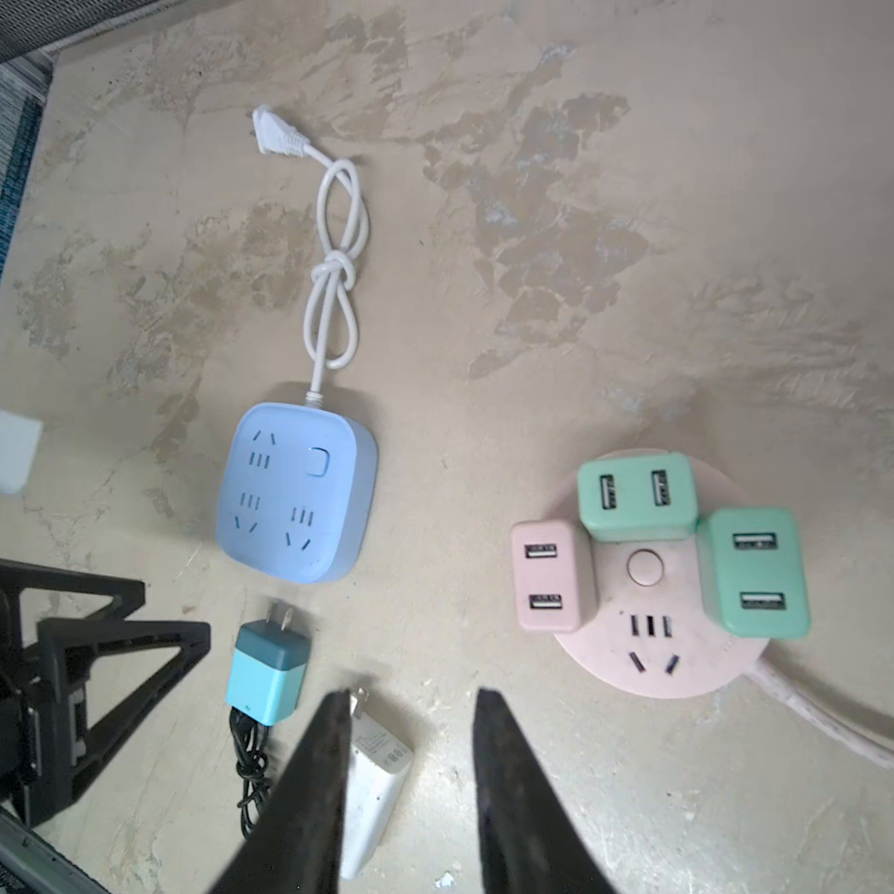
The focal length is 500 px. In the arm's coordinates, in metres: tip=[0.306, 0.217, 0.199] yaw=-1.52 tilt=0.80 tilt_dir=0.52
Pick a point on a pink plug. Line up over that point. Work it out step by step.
Pink plug: at (547, 576)
Spot straight below the gripper: (556, 636)
Offset right in the image ≈ 0.006 m
Offset up in the image ≈ 0.026 m
Image right, in the arm's axes = (cos(yaw), sin(yaw)) = (cos(-1.52), sin(-1.52)) = (0.051, -0.999)
Image up, in the arm's axes = (-sin(yaw), cos(yaw)) = (0.999, 0.051)
Move = offset right × image right + offset up × image up = 0.006 × (0.051, -0.999) + 0.026 × (0.999, 0.051) = (0.026, -0.005) m
Goal = tip + move = (0.306, 0.217) + (0.026, -0.005) = (0.332, 0.212) m
Length of the move = √(0.026² + (-0.005)²) = 0.026 m
Lined up before moving (within 0.02 m)? 0.026 ≥ 0.02, so no
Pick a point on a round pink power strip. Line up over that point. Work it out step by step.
Round pink power strip: at (644, 658)
Spot straight below the gripper: (556, 636)
Offset right in the image ≈ 0.037 m
Offset up in the image ≈ -0.007 m
Image right, in the arm's axes = (cos(yaw), sin(yaw)) = (cos(-1.52), sin(-1.52)) = (0.051, -0.999)
Image up, in the arm's axes = (-sin(yaw), cos(yaw)) = (0.999, 0.051)
Move = offset right × image right + offset up × image up = 0.037 × (0.051, -0.999) + (-0.007) × (0.999, 0.051) = (-0.005, -0.037) m
Goal = tip + move = (0.306, 0.217) + (-0.005, -0.037) = (0.301, 0.180) m
Length of the move = √((-0.005)² + (-0.037)²) = 0.037 m
Lined up before moving (within 0.02 m)? 0.037 ≥ 0.02, so no
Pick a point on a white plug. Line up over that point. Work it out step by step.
White plug: at (377, 781)
Spot straight below the gripper: (556, 636)
Offset right in the image ≈ -0.095 m
Offset up in the image ≈ -0.070 m
Image right, in the arm's axes = (cos(yaw), sin(yaw)) = (cos(-1.52), sin(-1.52)) = (0.051, -0.999)
Image up, in the arm's axes = (-sin(yaw), cos(yaw)) = (0.999, 0.051)
Move = offset right × image right + offset up × image up = -0.095 × (0.051, -0.999) + (-0.070) × (0.999, 0.051) = (-0.075, 0.091) m
Goal = tip + move = (0.306, 0.217) + (-0.075, 0.091) = (0.231, 0.308) m
Length of the move = √((-0.075)² + 0.091²) = 0.118 m
Lined up before moving (within 0.02 m)? 0.118 ≥ 0.02, so no
